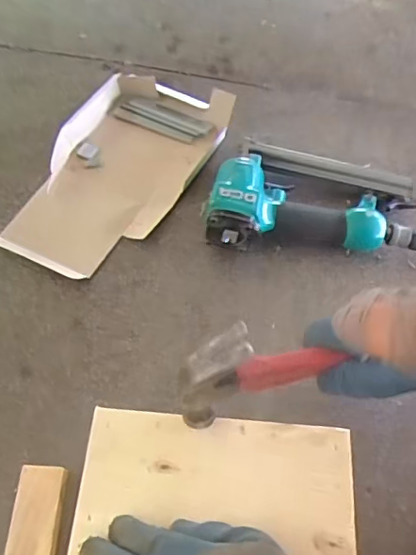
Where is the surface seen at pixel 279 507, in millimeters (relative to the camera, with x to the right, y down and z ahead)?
(60, 193, 433)

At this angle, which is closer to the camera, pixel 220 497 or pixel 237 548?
pixel 237 548

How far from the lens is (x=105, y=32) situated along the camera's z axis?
2.601 ft

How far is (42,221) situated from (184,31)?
383 mm

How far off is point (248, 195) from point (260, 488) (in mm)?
291

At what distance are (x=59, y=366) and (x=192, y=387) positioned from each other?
0.18 metres

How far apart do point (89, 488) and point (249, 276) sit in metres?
0.27

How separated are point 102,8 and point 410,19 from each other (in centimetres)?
48.8

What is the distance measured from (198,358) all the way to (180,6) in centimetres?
64.6

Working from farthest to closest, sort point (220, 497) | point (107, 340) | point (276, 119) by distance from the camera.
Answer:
point (276, 119)
point (107, 340)
point (220, 497)

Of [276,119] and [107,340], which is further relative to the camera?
[276,119]

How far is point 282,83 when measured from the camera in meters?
0.75

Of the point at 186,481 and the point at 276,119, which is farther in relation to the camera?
the point at 276,119

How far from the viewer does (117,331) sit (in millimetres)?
538

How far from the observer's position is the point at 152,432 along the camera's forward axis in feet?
1.51

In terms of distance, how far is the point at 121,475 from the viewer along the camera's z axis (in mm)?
442

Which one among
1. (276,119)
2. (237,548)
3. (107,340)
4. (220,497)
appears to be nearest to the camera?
(237,548)

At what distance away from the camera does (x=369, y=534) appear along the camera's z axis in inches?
17.25

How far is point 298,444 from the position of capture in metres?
0.46

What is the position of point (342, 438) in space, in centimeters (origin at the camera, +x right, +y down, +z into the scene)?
(12.0, 14.4, 46.1)

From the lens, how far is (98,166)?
0.64m

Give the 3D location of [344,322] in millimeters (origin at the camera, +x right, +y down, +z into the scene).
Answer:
(106, 35, 407)

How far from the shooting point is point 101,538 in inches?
15.89
